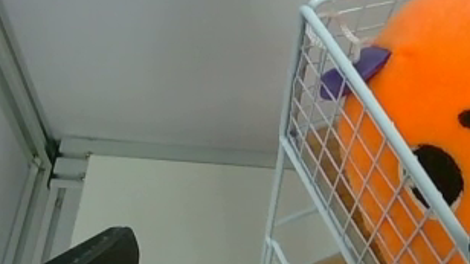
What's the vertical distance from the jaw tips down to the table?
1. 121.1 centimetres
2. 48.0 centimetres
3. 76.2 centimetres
2. 48.0 centimetres
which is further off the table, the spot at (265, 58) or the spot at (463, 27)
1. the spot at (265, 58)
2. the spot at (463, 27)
2. the spot at (463, 27)
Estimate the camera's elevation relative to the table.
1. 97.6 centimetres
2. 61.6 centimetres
2. 61.6 centimetres
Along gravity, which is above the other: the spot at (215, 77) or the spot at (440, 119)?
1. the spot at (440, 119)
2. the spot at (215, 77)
1. the spot at (440, 119)
